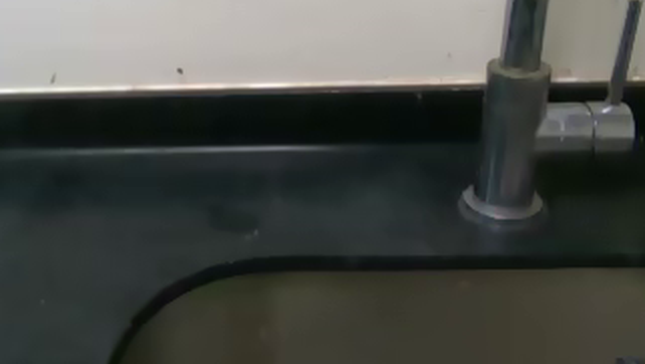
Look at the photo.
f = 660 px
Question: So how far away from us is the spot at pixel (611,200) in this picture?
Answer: 41.5 cm

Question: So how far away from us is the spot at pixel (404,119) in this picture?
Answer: 47.8 cm

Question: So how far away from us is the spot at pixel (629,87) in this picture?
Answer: 47.8 cm

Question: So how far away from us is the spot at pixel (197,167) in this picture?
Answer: 45.7 cm

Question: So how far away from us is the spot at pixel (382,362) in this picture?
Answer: 37.3 cm

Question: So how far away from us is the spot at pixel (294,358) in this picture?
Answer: 36.7 cm

